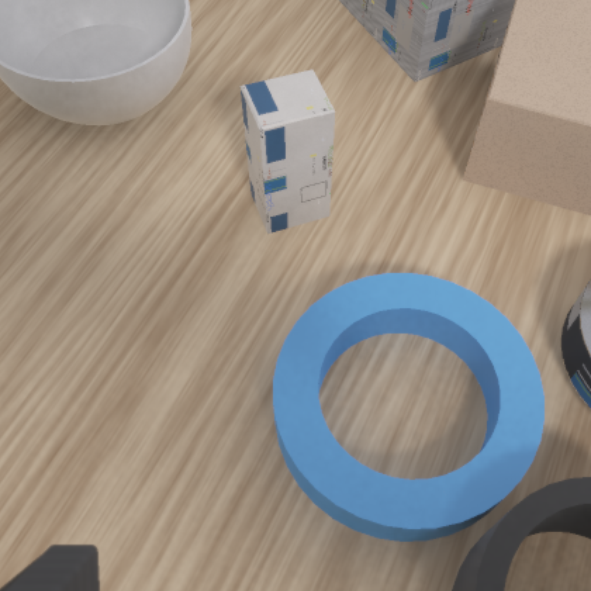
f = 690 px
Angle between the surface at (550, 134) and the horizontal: 90 deg
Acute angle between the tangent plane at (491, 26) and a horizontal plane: 90 deg
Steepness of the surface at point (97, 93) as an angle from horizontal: 87 deg
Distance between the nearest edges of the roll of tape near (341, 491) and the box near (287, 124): 2.1 inches
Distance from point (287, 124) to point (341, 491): 5.9 inches
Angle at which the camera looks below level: 60 deg
